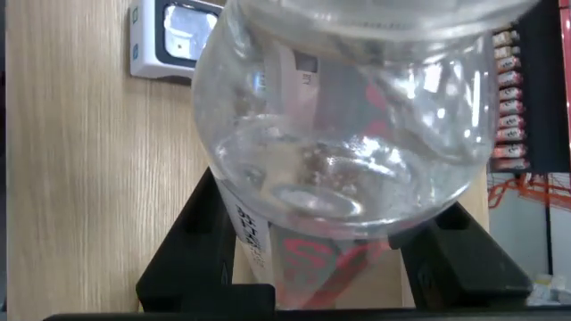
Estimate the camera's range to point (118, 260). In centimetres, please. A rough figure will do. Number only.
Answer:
34
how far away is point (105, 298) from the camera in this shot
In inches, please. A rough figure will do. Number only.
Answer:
13
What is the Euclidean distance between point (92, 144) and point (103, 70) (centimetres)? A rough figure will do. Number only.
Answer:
9
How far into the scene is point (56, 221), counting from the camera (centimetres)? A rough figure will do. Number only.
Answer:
31
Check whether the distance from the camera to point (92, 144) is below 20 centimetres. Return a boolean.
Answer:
false
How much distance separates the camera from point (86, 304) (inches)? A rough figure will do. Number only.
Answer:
13
